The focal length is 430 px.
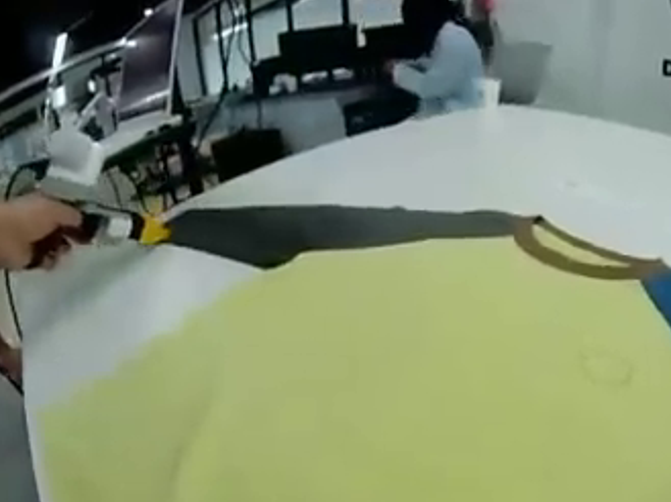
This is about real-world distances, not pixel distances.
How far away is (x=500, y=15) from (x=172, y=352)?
274.1cm

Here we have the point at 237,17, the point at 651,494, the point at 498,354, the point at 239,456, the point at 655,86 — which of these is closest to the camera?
the point at 651,494

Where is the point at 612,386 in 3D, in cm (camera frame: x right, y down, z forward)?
(14.3, 6.6, 18.3)

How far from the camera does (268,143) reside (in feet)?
8.79

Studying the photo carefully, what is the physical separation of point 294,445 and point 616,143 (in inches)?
30.15

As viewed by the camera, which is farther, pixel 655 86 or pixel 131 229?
pixel 655 86

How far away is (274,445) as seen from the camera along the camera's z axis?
201mm

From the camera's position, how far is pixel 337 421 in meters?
0.21

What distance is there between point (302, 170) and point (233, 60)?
603.2 cm

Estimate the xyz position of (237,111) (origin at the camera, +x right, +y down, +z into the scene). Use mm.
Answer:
(-716, -1001, 2904)

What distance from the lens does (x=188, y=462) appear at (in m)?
0.20

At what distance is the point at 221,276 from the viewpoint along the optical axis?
1.274 feet

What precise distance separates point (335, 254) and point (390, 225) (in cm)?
6.8

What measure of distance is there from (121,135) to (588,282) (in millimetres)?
832

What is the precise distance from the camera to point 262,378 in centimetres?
24.9

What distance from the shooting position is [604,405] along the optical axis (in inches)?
6.89

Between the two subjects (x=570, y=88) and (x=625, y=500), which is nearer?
(x=625, y=500)

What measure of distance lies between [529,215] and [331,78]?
2.62m

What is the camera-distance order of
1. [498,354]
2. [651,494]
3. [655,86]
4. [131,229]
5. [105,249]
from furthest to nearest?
1. [655,86]
2. [105,249]
3. [131,229]
4. [498,354]
5. [651,494]

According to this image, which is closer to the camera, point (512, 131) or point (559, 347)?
point (559, 347)

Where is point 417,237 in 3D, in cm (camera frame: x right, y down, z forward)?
(7.0, -1.2, 37.5)

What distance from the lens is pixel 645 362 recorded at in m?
0.19

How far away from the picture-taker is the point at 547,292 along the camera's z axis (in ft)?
0.88
